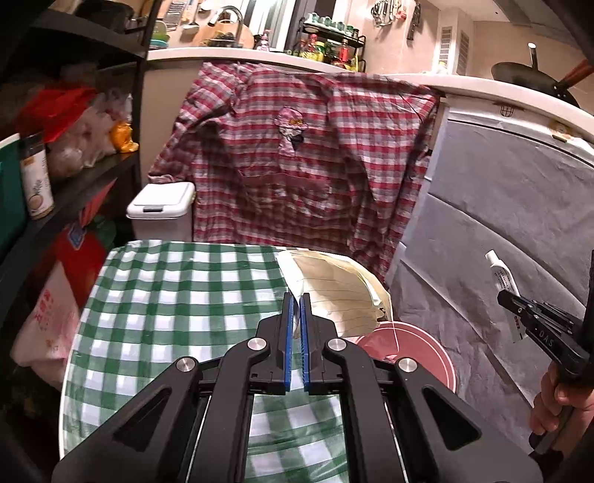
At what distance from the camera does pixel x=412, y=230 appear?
54.2cm or so.
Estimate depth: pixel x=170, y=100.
About 56.7cm.
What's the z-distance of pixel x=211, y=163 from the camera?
The depth is 72.1cm.
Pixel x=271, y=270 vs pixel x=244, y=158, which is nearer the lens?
Pixel x=271, y=270 is closest.
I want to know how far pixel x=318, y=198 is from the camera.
The camera is 70.0cm from pixel x=318, y=198.
